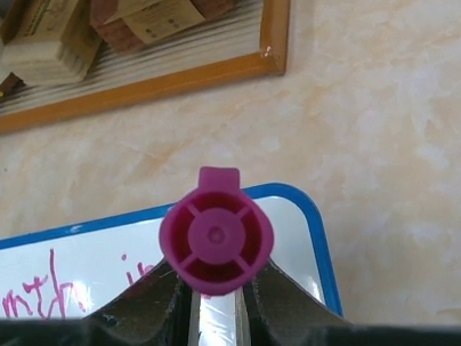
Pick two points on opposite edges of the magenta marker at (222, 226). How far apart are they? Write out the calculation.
True size ~ 1.7 cm
Edge pixels: (168, 260), (256, 205)
Size in the image = sqrt((256 - 168)**2 + (260 - 205)**2) = 104 px
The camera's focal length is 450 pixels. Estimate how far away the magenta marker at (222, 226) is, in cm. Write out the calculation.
Distance = focal length * true size / size in the image = 450 * 1.7 / 104 = 7.4 cm
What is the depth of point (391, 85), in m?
0.36
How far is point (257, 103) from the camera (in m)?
0.41
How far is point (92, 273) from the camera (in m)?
0.24
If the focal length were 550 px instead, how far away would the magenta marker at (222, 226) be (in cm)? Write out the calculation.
Distance = focal length * true size / size in the image = 550 * 1.7 / 104 = 9.0 cm
